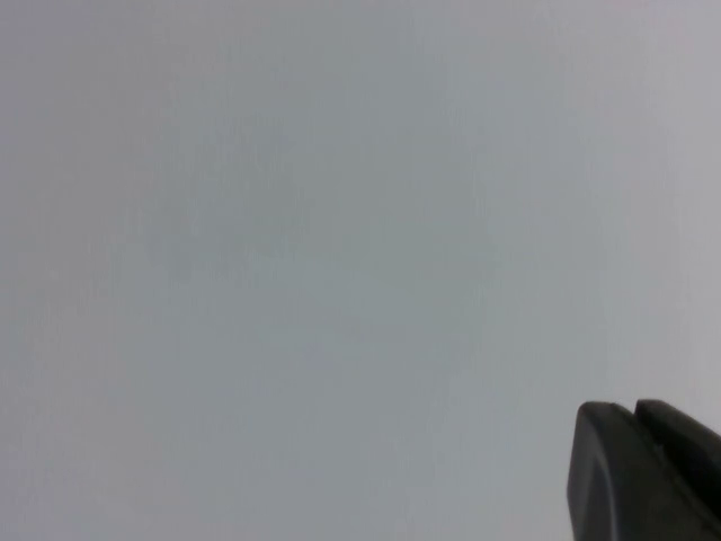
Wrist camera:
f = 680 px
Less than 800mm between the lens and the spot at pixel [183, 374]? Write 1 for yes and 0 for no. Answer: 1
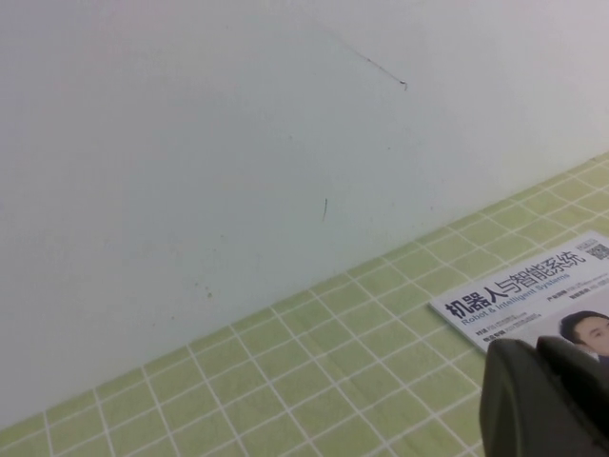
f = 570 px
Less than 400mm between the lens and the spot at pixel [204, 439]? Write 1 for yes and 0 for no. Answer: 0
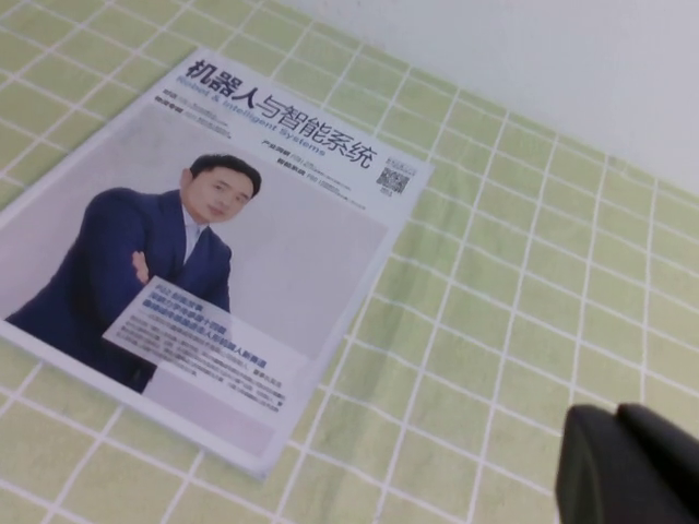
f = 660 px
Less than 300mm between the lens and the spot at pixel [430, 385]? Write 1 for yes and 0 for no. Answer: 0
